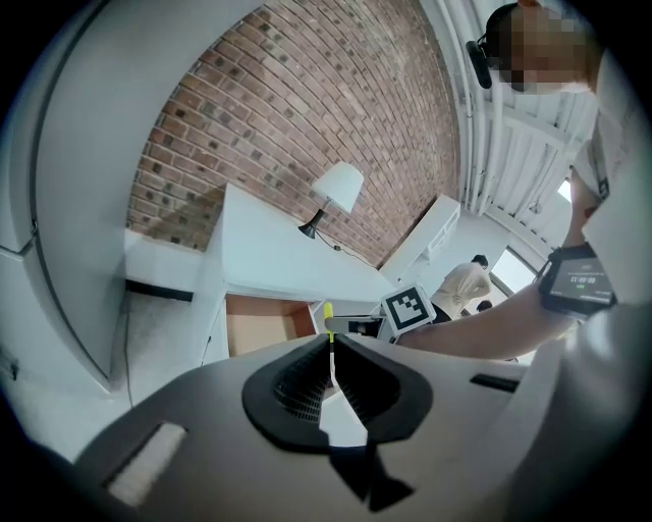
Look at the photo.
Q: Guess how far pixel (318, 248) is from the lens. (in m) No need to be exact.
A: 0.66 m
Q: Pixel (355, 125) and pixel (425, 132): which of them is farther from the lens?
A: pixel (425, 132)
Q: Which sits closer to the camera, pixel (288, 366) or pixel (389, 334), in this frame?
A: pixel (288, 366)
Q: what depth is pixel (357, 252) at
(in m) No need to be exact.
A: 1.47 m
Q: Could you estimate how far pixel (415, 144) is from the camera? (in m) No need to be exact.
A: 0.96 m
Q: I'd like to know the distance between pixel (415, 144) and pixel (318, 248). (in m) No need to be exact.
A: 1.18 m
